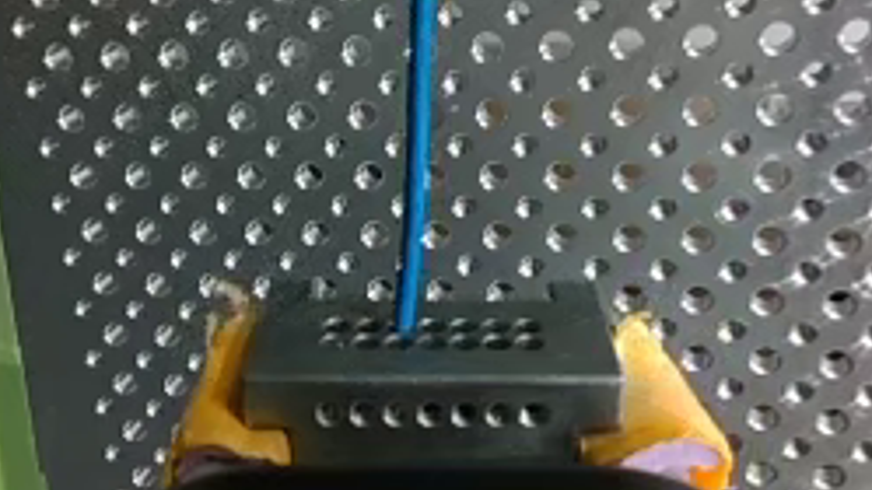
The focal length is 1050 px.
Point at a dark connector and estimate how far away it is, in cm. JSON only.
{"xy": [436, 351], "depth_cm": 12.8}
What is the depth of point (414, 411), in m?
0.12
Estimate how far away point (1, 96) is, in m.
0.35
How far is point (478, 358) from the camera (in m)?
0.13
